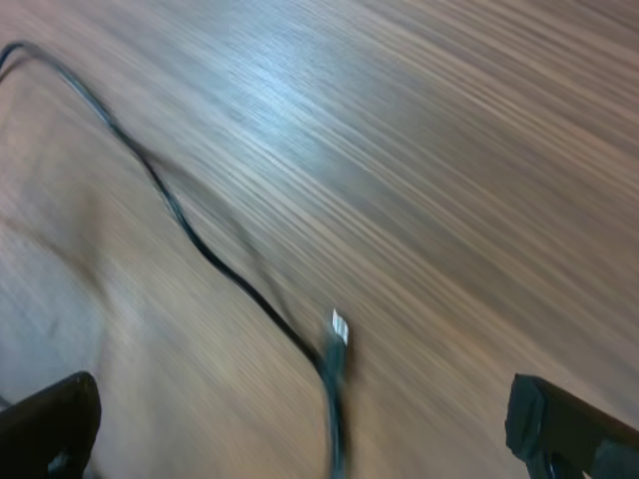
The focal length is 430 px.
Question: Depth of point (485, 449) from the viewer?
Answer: about 14.7 centimetres

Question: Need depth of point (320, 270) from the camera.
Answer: about 16.9 centimetres

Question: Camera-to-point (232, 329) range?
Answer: about 18.2 centimetres

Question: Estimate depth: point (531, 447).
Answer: about 9.1 centimetres

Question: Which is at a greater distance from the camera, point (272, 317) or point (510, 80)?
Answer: point (272, 317)

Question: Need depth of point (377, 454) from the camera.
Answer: about 16.0 centimetres

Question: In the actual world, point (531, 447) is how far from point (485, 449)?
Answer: about 6.4 centimetres

